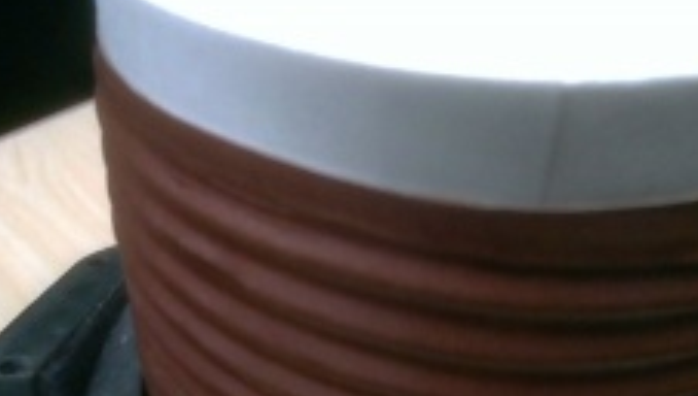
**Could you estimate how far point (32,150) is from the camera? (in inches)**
around 21.9 inches

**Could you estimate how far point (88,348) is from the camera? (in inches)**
around 2.9 inches

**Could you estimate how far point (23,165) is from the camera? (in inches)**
around 21.2 inches

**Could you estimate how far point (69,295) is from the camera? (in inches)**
around 3.1 inches

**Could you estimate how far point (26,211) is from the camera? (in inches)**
around 19.3 inches

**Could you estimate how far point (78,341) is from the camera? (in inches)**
around 2.8 inches

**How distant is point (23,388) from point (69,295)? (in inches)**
around 0.7 inches

